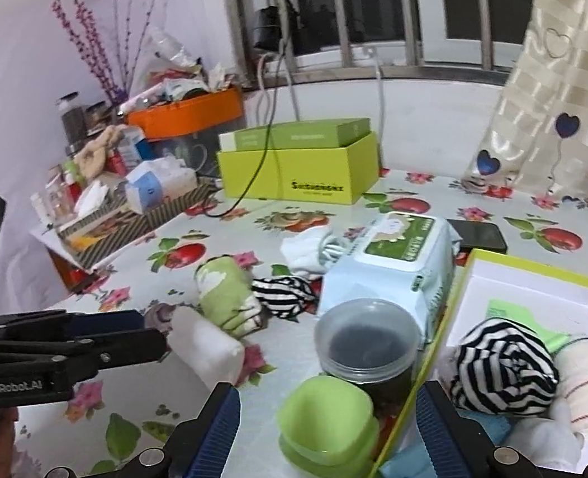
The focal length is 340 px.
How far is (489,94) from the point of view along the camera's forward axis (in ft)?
1.62

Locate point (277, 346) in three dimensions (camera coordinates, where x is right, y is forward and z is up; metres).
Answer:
(-0.016, 0.300, -0.096)

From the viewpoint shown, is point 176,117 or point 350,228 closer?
point 350,228

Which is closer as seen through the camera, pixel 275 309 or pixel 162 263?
pixel 275 309

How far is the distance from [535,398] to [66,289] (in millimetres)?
1384

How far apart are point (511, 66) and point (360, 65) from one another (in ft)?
0.98

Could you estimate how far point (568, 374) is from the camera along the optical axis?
16.1 centimetres

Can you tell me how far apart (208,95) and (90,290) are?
48.7 cm

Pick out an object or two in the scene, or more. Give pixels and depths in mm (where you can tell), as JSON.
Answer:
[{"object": "phone", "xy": [479, 237], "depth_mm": 396}, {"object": "striped roll", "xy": [506, 371], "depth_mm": 164}, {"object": "green lidded container", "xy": [326, 427], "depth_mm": 157}, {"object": "lidded clear tub", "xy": [366, 349]}]

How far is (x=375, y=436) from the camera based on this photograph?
16.4 centimetres

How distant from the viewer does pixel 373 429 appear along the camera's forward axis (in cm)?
16.3

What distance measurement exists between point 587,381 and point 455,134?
52.1 centimetres

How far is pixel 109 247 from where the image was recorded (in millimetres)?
562

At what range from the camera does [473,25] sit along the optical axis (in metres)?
0.51

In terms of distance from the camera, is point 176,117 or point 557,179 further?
point 176,117

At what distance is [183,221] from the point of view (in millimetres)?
608

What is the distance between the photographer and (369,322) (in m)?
0.23

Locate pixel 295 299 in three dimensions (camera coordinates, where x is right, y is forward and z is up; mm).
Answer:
(2, 324, -57)
